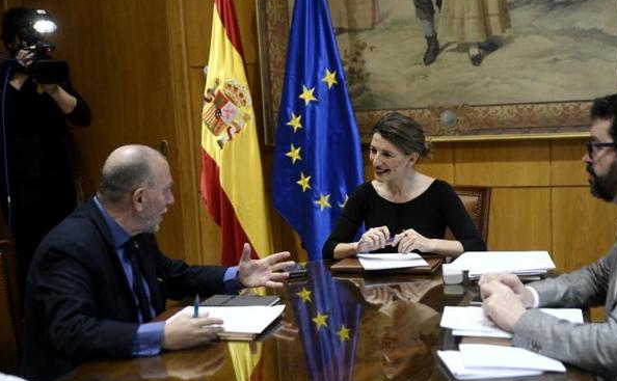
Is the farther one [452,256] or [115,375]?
[452,256]

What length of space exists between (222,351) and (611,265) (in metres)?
1.08

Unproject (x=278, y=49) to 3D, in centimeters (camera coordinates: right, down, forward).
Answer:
(-18, -86, 401)

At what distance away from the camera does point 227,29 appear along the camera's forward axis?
3849 mm

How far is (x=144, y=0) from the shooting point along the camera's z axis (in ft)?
13.6

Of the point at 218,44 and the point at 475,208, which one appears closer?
the point at 475,208

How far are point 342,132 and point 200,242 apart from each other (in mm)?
1226

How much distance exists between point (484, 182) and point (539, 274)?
1.70 meters

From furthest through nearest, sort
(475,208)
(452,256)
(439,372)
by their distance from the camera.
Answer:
(475,208)
(452,256)
(439,372)

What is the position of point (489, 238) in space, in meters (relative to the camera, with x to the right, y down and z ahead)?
(1.04, 0.28, 3.81)

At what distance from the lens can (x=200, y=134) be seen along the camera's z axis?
13.8ft

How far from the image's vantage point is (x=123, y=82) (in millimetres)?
4272

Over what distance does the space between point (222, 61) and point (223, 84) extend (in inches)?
5.4

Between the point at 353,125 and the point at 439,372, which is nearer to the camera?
the point at 439,372

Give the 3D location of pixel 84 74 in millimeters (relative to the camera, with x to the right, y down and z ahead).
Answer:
(-1470, -764, 4334)

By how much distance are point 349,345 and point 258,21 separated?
2.79 m

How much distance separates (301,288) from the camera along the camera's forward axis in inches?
85.8

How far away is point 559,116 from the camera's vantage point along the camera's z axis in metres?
3.55

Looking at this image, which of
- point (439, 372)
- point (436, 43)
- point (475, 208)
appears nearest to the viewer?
point (439, 372)

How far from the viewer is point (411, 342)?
1.61 meters

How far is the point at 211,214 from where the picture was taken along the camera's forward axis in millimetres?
3918

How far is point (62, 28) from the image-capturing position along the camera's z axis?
4315 millimetres

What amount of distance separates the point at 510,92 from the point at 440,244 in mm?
1433
